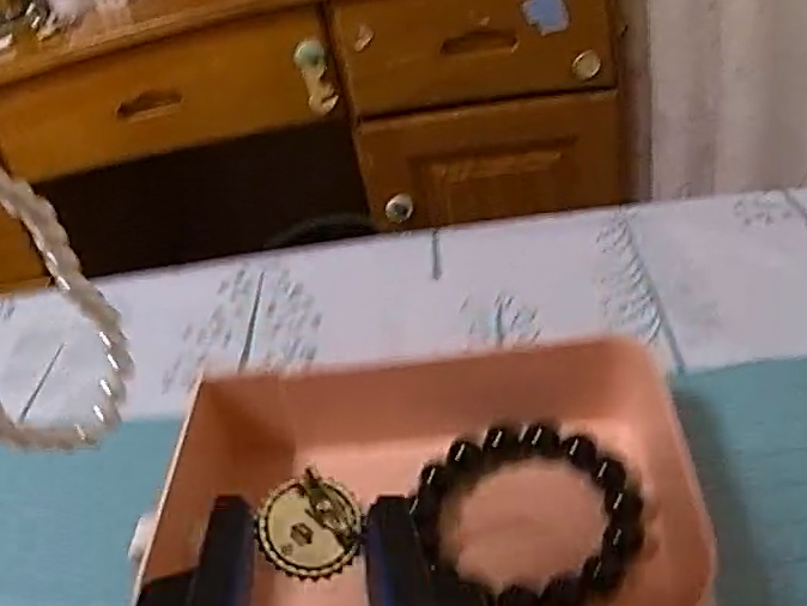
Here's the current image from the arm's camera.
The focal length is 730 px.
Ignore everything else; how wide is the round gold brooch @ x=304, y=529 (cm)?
Roughly 1.9 centimeters.
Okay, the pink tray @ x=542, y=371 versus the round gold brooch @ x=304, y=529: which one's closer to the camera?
The round gold brooch.
